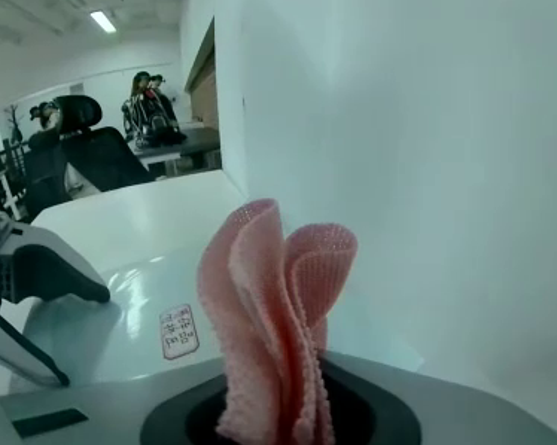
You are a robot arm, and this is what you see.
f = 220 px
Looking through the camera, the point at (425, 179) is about 11.4 in away.
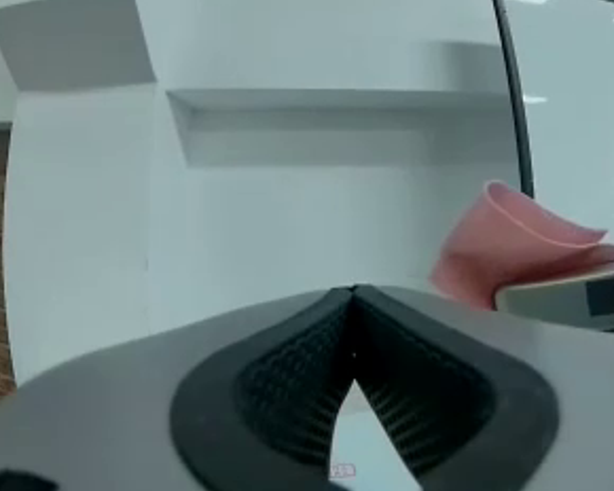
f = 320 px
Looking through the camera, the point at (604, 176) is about 19.4 in away.
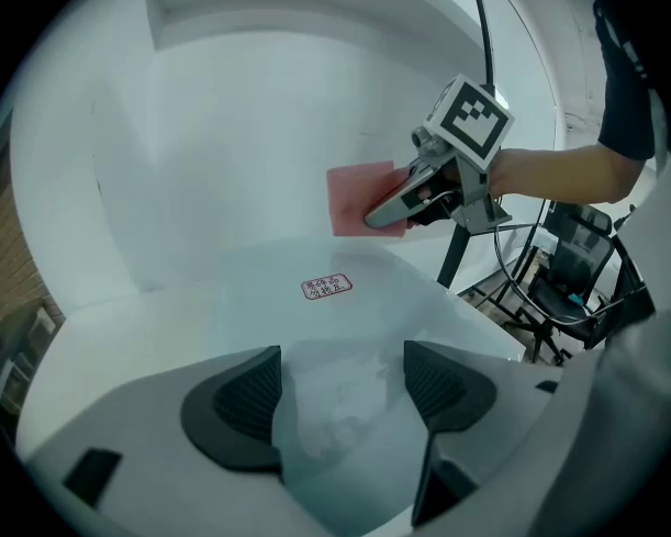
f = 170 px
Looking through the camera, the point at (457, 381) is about 1.7 in away.
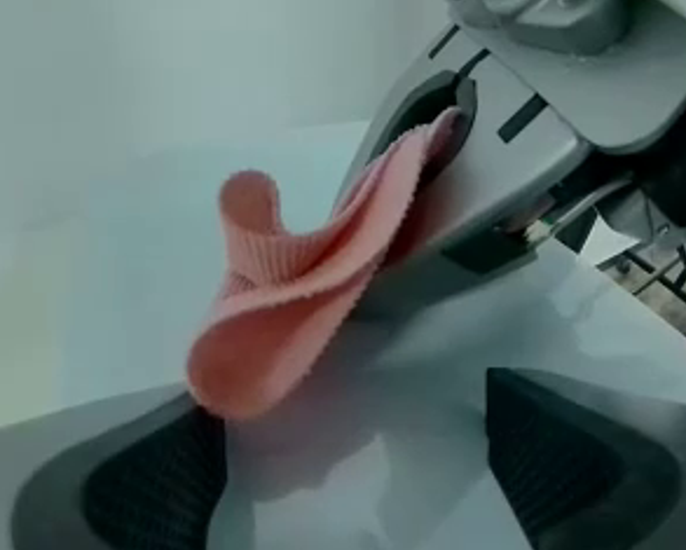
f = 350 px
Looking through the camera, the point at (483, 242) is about 3.9 in away.
